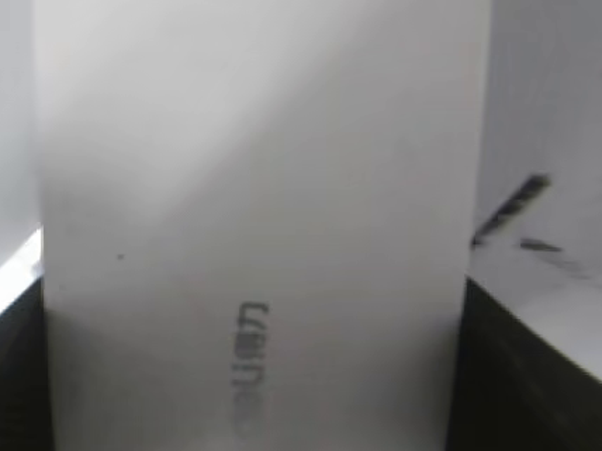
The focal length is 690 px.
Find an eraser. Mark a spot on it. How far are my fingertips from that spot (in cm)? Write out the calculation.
Where the fingertips would meet: pixel (247, 318), depth ≈ 12.1 cm
Eraser: pixel (251, 145), depth ≈ 9.4 cm
Ahead = object depth - fingertip depth = 9.4 - 12.1 = -2.7 cm
Right of the fingertips ≈ 0.1 cm
Down from the fingertips ≈ -2.9 cm
Total distance = √(ahead² + right² + down²) = √((-2.7)² + 0.1² + (-2.9)²) = 4.0 cm
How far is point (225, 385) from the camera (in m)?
0.100
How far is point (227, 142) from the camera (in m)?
0.094
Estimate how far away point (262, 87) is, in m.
0.092
